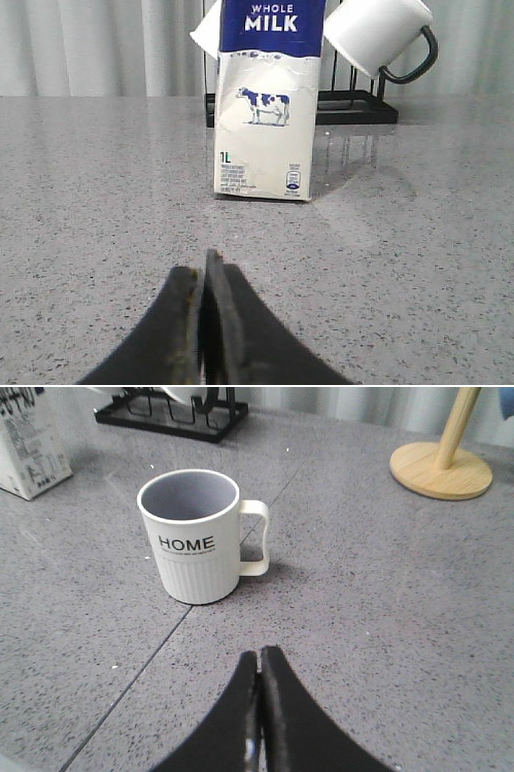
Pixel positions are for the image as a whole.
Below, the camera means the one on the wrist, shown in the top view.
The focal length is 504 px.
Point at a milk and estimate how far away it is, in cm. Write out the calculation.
Position in the image: (268, 88)
Edges: (217, 73), (318, 82)
Apparent size = √((318 - 217)² + (82 - 73)²) = 101 px
Real size ≈ 7.1 cm
Distance = focal length × real size / apparent size = 504 × 7.1 / 101 = 35.4 cm
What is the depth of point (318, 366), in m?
0.076
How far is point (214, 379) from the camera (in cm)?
9.6
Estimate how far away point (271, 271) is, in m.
0.300
